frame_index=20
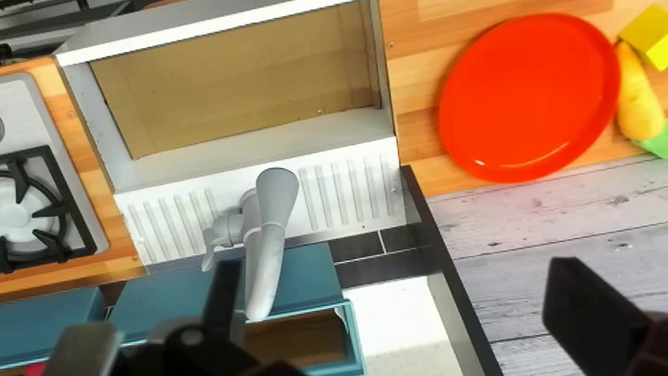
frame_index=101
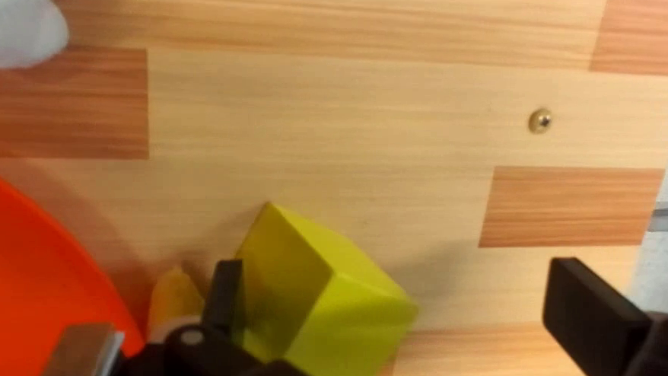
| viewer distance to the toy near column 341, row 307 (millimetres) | 137 |
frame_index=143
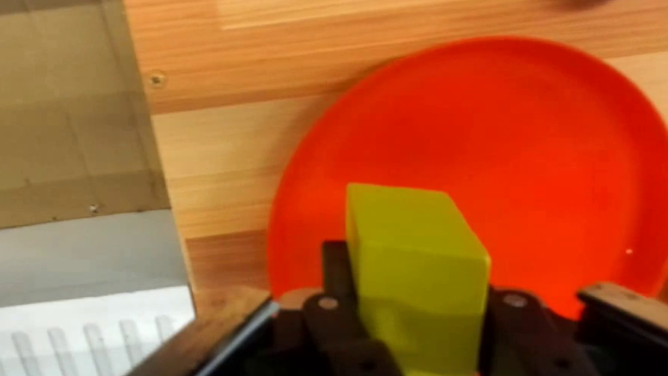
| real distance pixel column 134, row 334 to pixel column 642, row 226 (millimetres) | 261 |
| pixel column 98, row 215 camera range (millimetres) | 351 |
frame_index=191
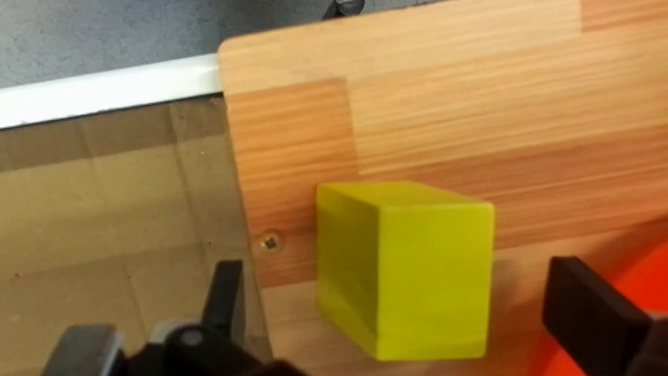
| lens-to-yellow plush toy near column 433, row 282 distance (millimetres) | 132 |
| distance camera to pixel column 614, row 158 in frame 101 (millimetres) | 199 |
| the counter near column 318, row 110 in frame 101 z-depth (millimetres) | 168 |
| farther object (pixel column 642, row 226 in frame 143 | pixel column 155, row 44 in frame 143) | pixel column 642, row 226 in frame 143 |
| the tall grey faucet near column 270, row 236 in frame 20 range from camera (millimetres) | 591 |
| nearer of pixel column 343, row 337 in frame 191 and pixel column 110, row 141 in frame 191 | pixel column 343, row 337 in frame 191 |
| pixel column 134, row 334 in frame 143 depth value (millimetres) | 296 |
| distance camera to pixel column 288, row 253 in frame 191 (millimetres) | 176 |
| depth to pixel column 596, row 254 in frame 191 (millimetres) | 183 |
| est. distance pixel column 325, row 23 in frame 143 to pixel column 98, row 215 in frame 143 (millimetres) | 209 |
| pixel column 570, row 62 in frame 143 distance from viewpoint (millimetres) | 234 |
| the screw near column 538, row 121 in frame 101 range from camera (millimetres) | 187 |
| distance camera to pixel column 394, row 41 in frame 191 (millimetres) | 166 |
